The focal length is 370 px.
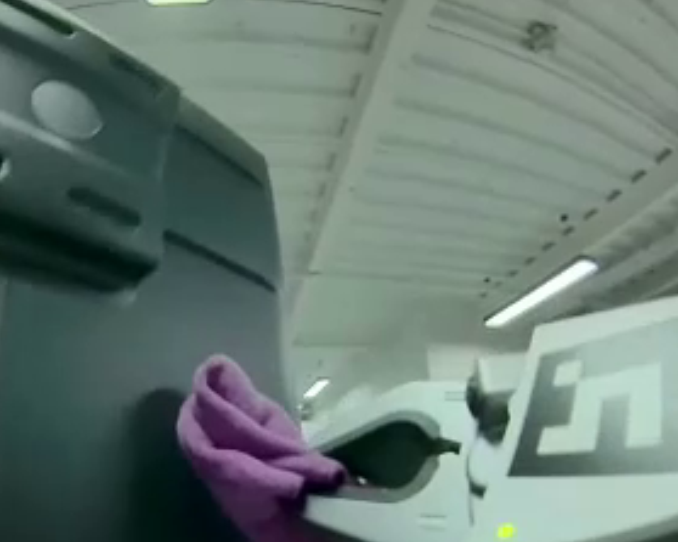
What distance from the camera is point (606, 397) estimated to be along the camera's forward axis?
0.283ft

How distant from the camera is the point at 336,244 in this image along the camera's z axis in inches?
113.57

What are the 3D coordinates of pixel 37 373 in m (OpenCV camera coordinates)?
(-0.149, 0.041, 0.141)

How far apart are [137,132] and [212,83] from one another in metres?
1.758

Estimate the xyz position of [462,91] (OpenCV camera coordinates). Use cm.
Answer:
(61.2, -90.5, 186.6)

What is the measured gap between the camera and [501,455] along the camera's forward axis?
0.095 meters

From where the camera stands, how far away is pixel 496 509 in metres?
0.081

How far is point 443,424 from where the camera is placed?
158mm

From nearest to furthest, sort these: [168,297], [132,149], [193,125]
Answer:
[132,149] → [168,297] → [193,125]

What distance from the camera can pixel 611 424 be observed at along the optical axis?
7.9 cm

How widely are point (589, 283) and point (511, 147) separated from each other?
88.50 inches

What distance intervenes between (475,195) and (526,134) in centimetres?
54.9

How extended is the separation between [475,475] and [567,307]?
15.530 feet

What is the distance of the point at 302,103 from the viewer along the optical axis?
184.2cm

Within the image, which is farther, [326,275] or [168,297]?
[326,275]

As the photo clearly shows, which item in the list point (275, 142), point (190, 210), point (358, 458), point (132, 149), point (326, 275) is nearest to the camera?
point (132, 149)

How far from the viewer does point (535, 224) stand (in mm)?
2917

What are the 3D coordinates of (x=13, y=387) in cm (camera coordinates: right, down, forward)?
(-15.3, 4.4, 12.7)

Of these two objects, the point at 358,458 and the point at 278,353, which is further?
the point at 278,353

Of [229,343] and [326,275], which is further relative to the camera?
[326,275]

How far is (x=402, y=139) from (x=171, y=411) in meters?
2.125

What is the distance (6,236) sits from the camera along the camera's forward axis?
3.77 inches

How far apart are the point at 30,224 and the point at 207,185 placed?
0.254 meters
